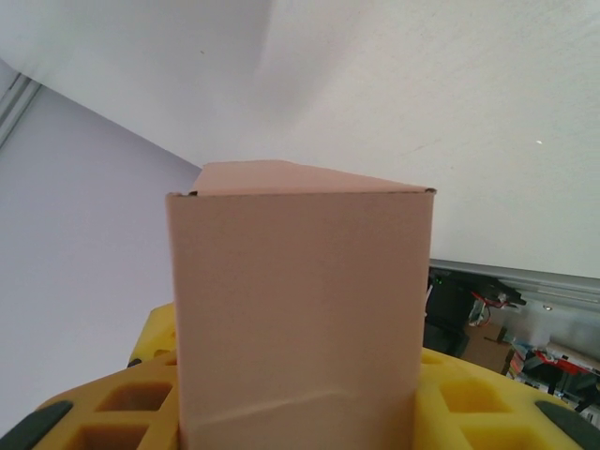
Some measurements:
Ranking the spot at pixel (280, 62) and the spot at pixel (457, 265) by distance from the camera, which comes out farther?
The spot at pixel (457, 265)

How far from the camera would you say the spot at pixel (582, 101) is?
5.3 inches

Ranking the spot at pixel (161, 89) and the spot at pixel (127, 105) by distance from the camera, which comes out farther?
The spot at pixel (127, 105)

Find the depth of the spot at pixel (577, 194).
7.6 inches

